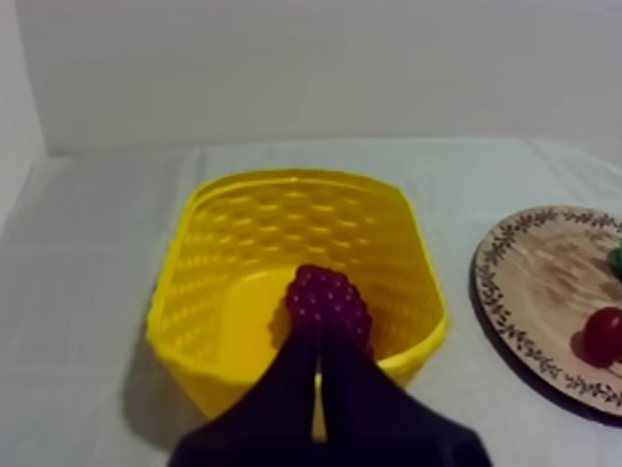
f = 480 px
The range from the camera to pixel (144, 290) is 47 cm.
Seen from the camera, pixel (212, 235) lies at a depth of 44 cm.
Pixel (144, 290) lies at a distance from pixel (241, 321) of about 11 cm.
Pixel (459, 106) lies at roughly 72 cm from the camera.
